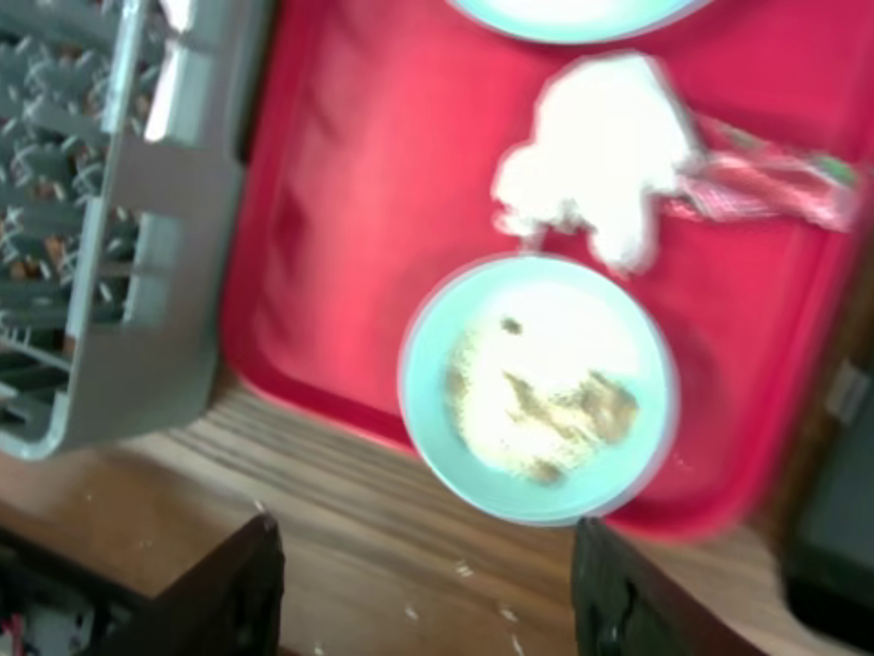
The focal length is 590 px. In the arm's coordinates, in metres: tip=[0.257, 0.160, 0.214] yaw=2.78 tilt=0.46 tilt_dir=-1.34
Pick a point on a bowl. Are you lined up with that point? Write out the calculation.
Bowl: at (603, 483)
Spot straight below the gripper: (540, 375)
Offset right in the picture ~ 0.031 m
Offset up in the picture ~ -0.051 m
Picture right, in the arm's axes = (cos(yaw), sin(yaw)) = (cos(2.78), sin(2.78)) = (-0.935, 0.354)
Picture up, in the arm's axes = (-sin(yaw), cos(yaw)) = (-0.354, -0.935)
Move = offset right * picture right + offset up * picture up = 0.031 * (-0.935, 0.354) + (-0.051) * (-0.354, -0.935) = (-0.011, 0.059) m
Goal = tip + move = (0.257, 0.160) + (-0.011, 0.059) = (0.246, 0.219) m
Distance to move = sqrt((-0.011)**2 + 0.059**2) = 0.060 m
Lined up (within 0.02 m)? 0.060 >= 0.02, so no
